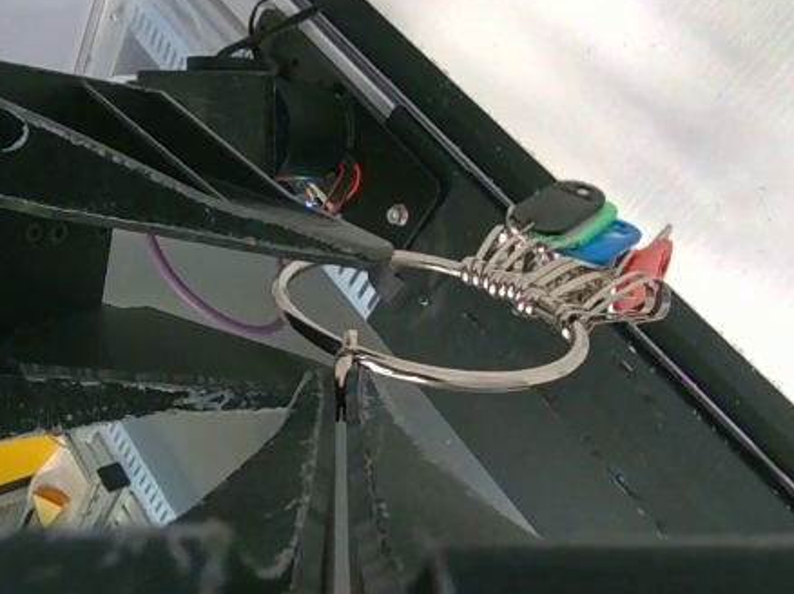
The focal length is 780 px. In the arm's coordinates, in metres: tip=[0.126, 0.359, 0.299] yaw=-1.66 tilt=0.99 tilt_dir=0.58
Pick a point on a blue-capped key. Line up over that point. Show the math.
Blue-capped key: pixel (611, 243)
Going straight down, the gripper lands at: (622, 295)
Offset right in the image ≈ -0.017 m
Offset up in the image ≈ 0.012 m
Image right, in the arm's axes = (cos(yaw), sin(yaw)) = (cos(-1.66), sin(-1.66)) = (-0.089, -0.996)
Image up, in the arm's axes = (-sin(yaw), cos(yaw)) = (0.996, -0.089)
Move = offset right · image right + offset up · image up = -0.017 · (-0.089, -0.996) + 0.012 · (0.996, -0.089) = (0.013, 0.016) m
Target = tip + move = (0.126, 0.359) + (0.013, 0.016) = (0.139, 0.375) m
Distance to move = √(0.013² + 0.016²) = 0.021 m
Lined up before the move (within 0.02 m)? 0.021 ≥ 0.02, so no
